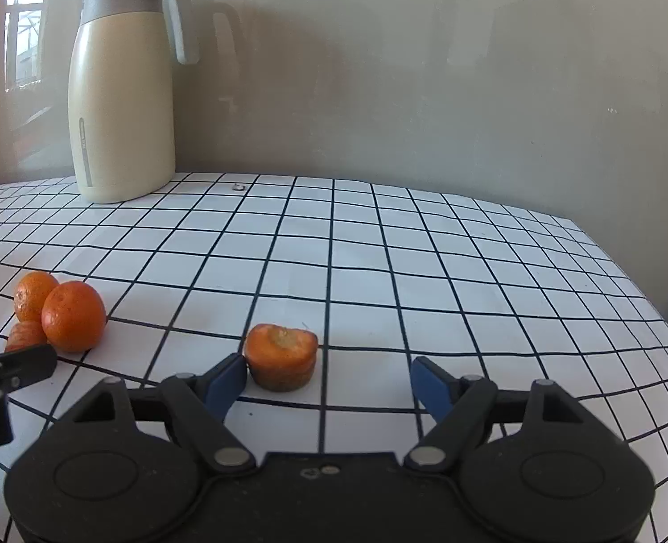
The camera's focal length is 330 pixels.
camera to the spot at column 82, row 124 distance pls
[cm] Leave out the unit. 25.3
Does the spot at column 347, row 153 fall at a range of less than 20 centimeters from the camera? No
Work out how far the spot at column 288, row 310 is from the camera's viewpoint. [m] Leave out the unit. 0.208
